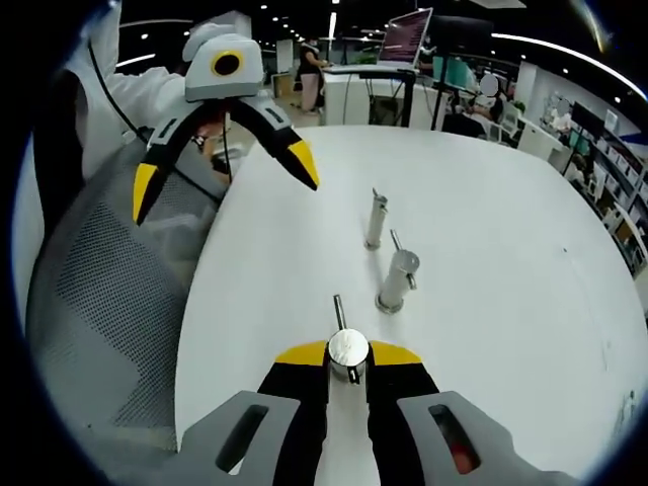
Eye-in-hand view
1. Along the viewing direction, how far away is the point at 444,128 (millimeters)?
Around 1778 millimeters
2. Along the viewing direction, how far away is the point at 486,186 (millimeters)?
Around 335 millimeters
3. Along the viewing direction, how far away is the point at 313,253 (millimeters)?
Around 229 millimeters
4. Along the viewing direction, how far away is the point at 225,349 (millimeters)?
Around 157 millimeters
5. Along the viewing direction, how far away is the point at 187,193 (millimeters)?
Around 248 millimeters
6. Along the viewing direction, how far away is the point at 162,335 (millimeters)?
Around 162 millimeters
